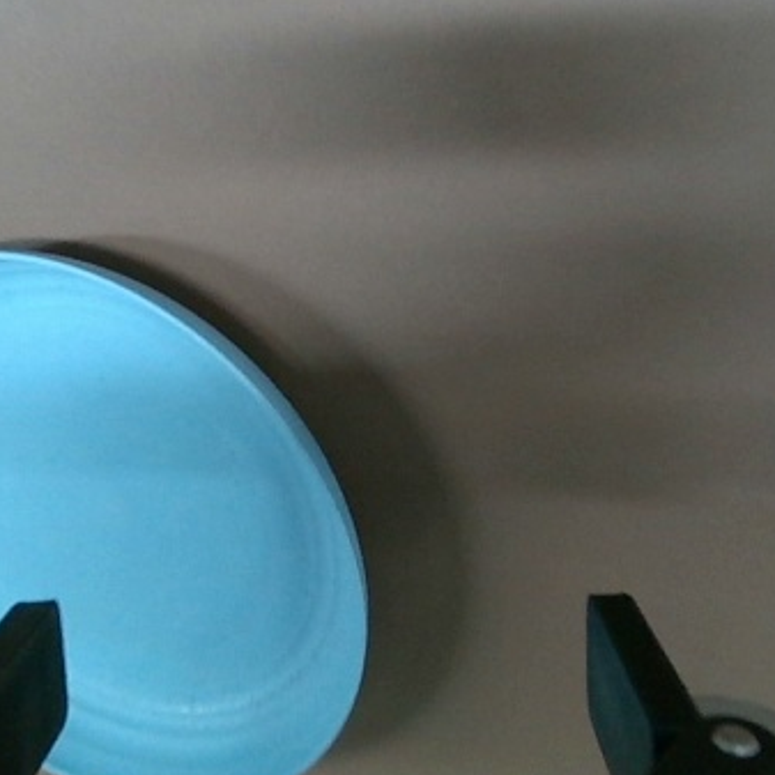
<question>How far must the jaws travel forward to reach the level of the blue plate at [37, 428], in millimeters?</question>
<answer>About 125mm</answer>
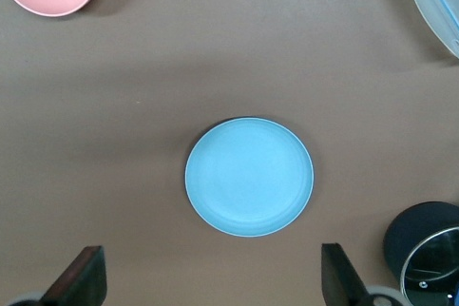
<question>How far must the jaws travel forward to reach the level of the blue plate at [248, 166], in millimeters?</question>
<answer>About 412mm</answer>
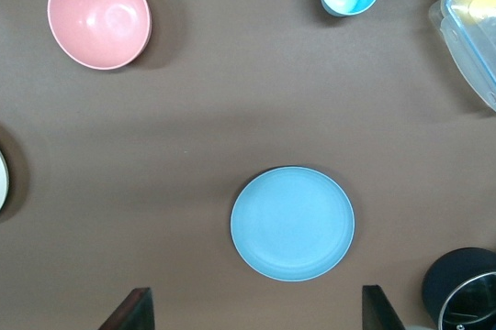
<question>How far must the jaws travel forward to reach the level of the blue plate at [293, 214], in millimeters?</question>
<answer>About 413mm</answer>
